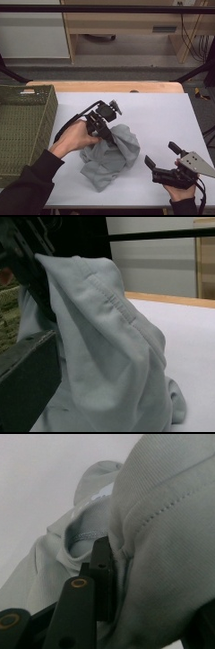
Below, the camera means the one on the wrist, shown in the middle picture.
the garment at pixel x=110, y=353 z distance from camera	17.3 cm
the spot at x=206, y=346 depth (from camera)	34.6 cm
more distant of the spot at x=205, y=240 / the spot at x=187, y=353	The spot at x=205, y=240
the spot at x=171, y=257/the spot at x=161, y=429 closer to camera	The spot at x=161, y=429
closest to lens, the spot at x=192, y=344 or the spot at x=123, y=237	The spot at x=192, y=344
